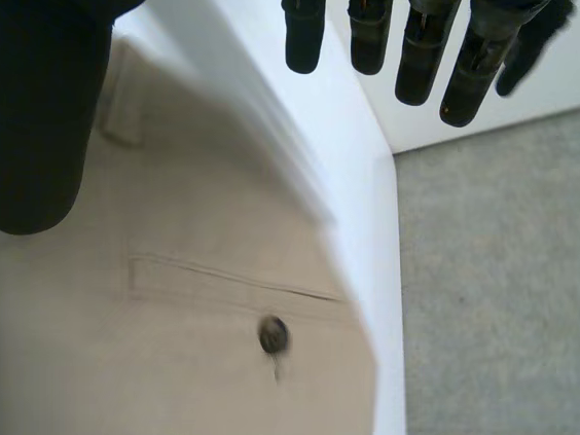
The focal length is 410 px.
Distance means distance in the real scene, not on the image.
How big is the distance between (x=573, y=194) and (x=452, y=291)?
10.05 inches

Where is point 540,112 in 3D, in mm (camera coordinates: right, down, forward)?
(476, -200, 764)

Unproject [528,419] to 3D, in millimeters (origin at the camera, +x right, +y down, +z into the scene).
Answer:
(314, 266, 531)

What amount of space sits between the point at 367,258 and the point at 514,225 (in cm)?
28.2

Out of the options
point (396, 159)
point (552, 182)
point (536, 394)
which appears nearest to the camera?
point (536, 394)

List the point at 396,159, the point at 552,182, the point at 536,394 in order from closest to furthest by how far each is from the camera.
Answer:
the point at 536,394 → the point at 552,182 → the point at 396,159

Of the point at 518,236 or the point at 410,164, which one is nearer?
the point at 518,236

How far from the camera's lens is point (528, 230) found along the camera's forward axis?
26.39 inches

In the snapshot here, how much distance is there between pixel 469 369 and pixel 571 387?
0.408 feet

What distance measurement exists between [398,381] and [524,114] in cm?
55.4

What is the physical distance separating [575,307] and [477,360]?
156 millimetres

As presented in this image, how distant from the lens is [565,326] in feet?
1.86

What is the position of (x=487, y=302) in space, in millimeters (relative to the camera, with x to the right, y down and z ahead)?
(312, 135, 638)

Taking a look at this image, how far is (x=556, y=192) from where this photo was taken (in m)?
0.68

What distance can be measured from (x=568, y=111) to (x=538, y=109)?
5.4cm

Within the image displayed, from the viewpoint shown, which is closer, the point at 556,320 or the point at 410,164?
the point at 556,320

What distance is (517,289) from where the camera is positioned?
2.058ft

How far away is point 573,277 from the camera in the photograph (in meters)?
0.60

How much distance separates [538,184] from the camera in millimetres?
707

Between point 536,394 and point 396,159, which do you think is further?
point 396,159

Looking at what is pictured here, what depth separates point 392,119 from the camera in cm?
81.4

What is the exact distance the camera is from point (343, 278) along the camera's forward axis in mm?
525

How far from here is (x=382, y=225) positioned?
699 mm
